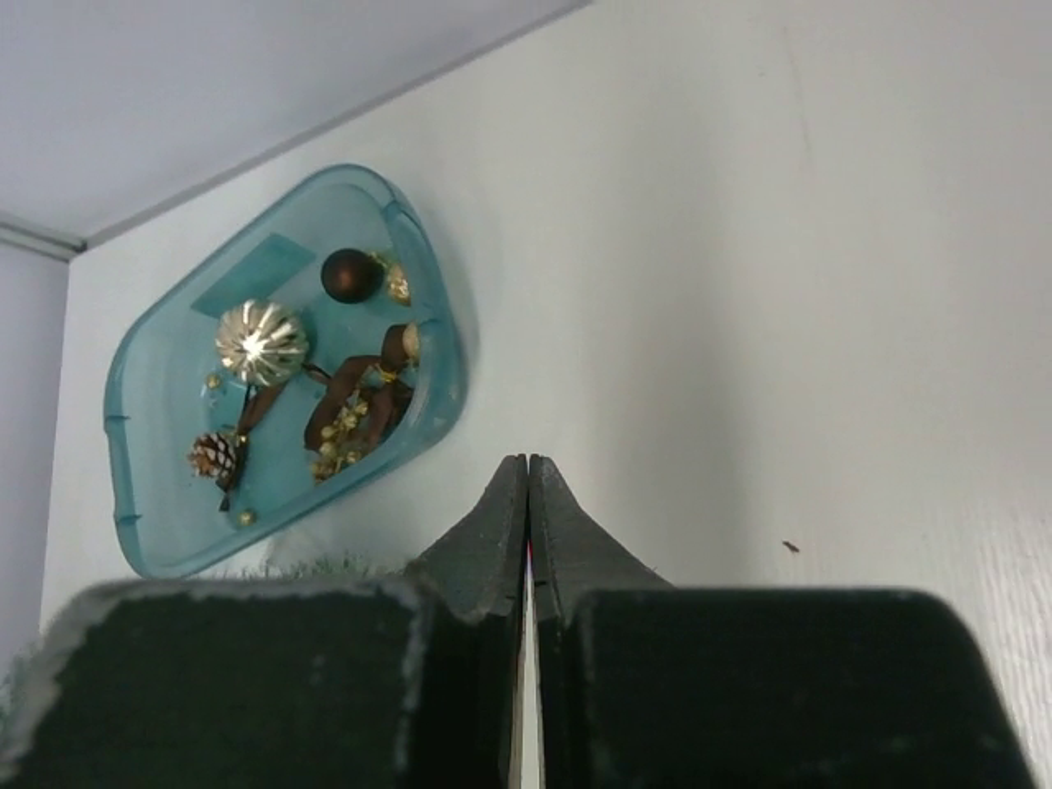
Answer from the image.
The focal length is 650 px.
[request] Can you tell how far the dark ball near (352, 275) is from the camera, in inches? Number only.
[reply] 20.9
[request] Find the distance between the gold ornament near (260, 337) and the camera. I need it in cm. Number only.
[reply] 53.5
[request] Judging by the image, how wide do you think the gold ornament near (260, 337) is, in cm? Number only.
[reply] 7.3
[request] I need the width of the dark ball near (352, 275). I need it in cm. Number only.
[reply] 4.8
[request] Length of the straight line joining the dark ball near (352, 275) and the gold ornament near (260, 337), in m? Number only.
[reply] 0.094
